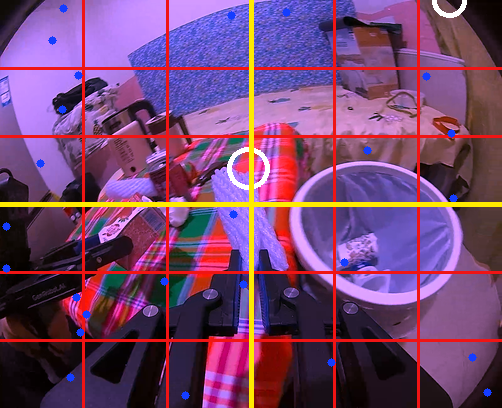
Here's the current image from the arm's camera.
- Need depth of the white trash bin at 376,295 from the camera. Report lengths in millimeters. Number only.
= 127
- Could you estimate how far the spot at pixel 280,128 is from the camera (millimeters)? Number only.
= 486
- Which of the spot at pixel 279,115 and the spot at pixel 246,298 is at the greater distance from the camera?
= spot at pixel 279,115
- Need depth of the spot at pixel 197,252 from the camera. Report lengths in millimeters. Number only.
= 234
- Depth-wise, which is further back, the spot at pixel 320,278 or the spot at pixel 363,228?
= spot at pixel 363,228
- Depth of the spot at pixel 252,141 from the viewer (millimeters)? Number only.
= 458
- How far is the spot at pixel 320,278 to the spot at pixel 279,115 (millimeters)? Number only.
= 891
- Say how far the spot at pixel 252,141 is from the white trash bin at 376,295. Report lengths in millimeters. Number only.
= 421
